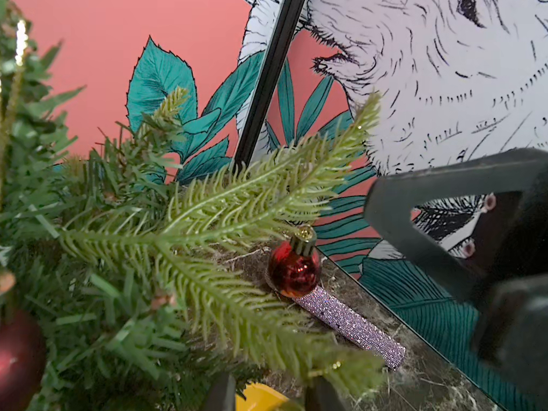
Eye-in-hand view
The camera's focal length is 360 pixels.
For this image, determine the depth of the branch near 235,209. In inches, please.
5.3 inches.
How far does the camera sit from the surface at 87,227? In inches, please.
5.0 inches.
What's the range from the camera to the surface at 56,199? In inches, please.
5.1 inches.
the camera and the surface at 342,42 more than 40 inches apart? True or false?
False.
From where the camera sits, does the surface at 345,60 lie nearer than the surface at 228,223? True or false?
False.
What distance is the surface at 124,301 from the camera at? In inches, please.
3.7 inches.
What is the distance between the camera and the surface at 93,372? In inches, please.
4.3 inches.
